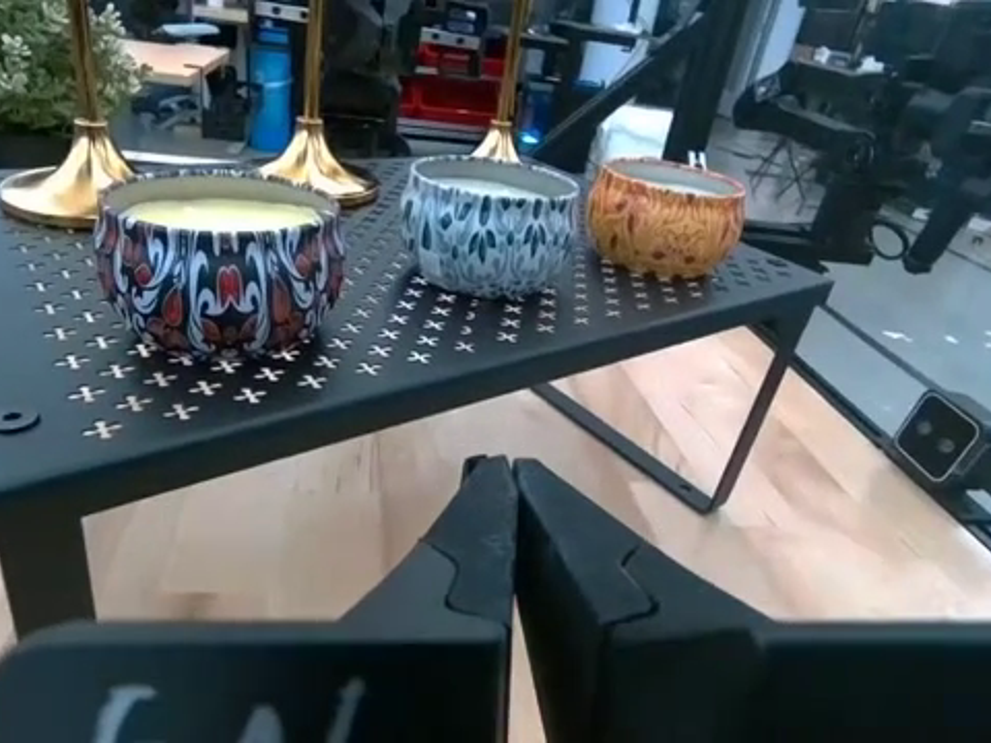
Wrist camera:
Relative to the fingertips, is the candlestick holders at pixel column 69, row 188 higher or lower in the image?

Higher.

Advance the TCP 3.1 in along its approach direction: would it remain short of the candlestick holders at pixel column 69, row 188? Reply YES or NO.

YES.

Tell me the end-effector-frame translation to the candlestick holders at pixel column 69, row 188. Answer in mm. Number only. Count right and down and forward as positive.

[-148, -38, 149]

